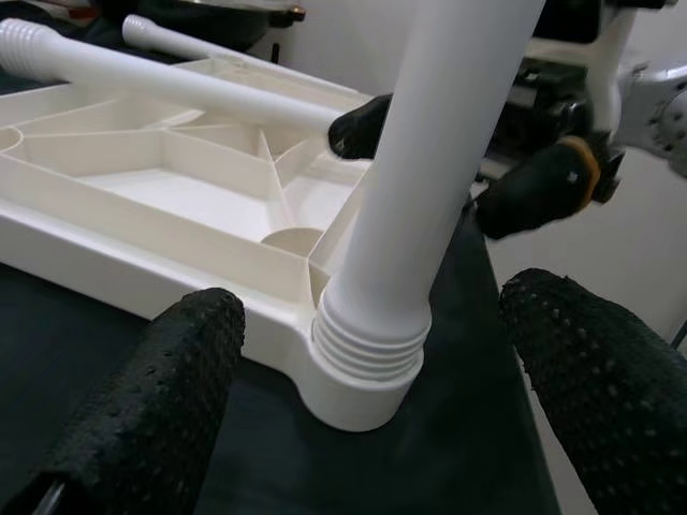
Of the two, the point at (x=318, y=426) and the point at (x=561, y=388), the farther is the point at (x=318, y=426).
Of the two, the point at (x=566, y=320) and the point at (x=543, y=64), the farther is the point at (x=543, y=64).
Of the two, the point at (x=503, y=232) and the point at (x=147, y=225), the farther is the point at (x=147, y=225).
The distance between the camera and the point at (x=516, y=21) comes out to 12.4 cm.
